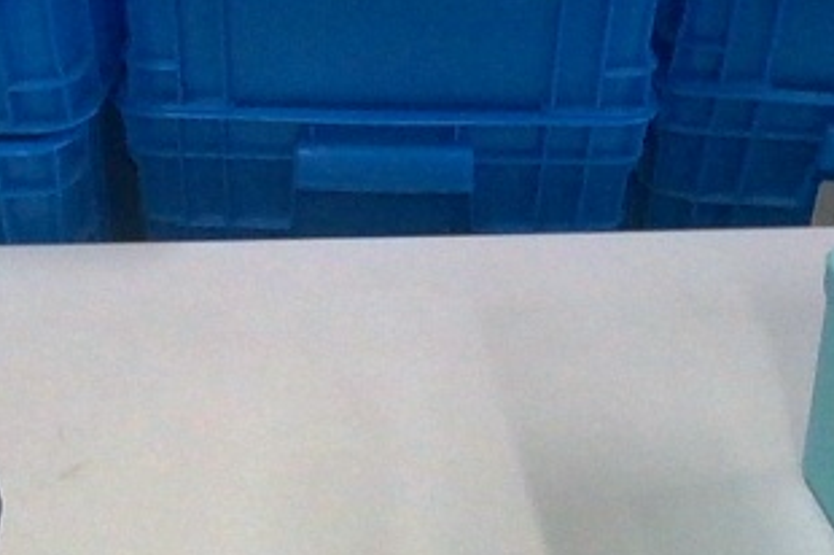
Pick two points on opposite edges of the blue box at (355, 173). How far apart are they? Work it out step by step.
Physical span ≈ 29.1 cm
Edges: (140, 171), (630, 176)
Span in pixels = √((630 - 140)² + (176 - 171)²) = 490 px
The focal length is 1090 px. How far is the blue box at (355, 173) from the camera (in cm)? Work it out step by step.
Distance = focal length · physical span / span in pixels = 1090 · 29.1 / 490 = 64.7 cm
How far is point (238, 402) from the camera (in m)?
0.48
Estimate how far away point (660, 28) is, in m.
0.67
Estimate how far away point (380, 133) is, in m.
0.63
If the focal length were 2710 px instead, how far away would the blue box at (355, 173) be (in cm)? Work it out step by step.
Distance = focal length · physical span / span in pixels = 2710 · 29.1 / 490 = 160.9 cm
